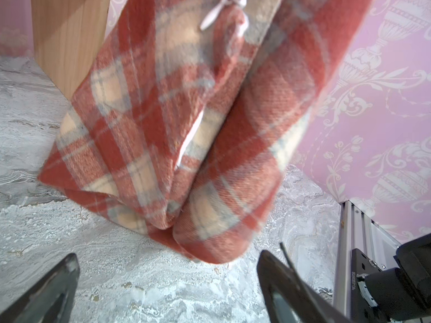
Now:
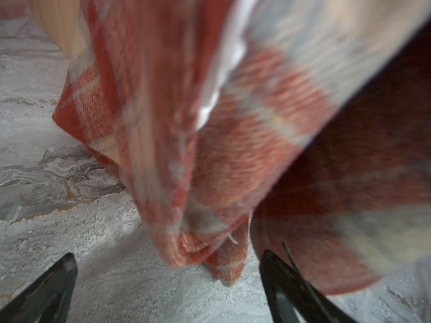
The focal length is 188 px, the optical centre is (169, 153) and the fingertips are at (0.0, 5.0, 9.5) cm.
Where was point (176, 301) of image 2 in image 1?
[134, 262]
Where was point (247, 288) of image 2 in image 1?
[181, 257]
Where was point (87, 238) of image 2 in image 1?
[75, 220]
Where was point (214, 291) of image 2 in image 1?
[160, 257]
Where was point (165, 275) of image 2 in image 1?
[128, 246]
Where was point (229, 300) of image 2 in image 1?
[169, 263]
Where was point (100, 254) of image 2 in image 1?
[84, 230]
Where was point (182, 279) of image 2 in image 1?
[139, 249]
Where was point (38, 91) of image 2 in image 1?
[38, 116]
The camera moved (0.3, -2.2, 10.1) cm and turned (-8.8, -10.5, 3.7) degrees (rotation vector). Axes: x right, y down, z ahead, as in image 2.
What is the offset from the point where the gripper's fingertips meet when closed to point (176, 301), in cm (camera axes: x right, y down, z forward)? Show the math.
Match in image 1: (134, 262)
Lens distortion: small
With the camera's turn undone = (134, 262) rotated by (8.8, 10.5, -3.7) degrees = (176, 226)
Parallax in y = 226 - 301 = -75 px
Pixels from centre = 226 - 153 = 73 px
Depth = (focal length · move down - pixels from centre · move ahead) / parallax = (188 · (-2.2) - 73 · 10.1) / (-75) = (-413.6 - 737.3) / (-75) = -1150.9 / (-75) = 15.3 cm
Right of the camera ≈ 0.6 cm
Down from the camera ≈ 11.3 cm
From the fingertips = (right, down, depth) - fingertips = (0.6, 11.3, 15.3) - (0.0, 5.0, 9.5) = (0.6, 6.3, 5.8) cm
Would the fingertips close on that exact spot? no
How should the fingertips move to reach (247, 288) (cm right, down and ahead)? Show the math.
Match in image 1: (181, 257)
Lens distortion: small
With the camera's turn undone = (181, 257) rotated by (8.8, 10.5, -3.7) degrees = (220, 222)
Parallax in y = 222 - 288 = -66 px
Pixels from centre = 222 - 153 = 69 px
Depth = (focal length · move down - pixels from centre · move ahead) / parallax = (188 · (-2.2) - 69 · 10.1) / (-66) = (-413.6 - 696.9) / (-66) = -1110.5 / (-66) = 16.8 cm
Right of the camera ≈ 7.0 cm
Down from the camera ≈ 11.3 cm
From the fingertips = (right, down, depth) - fingertips = (7.0, 11.3, 16.8) - (0.0, 5.0, 9.5) = (7.0, 6.3, 7.3) cm
Would the fingertips close on that exact spot? no
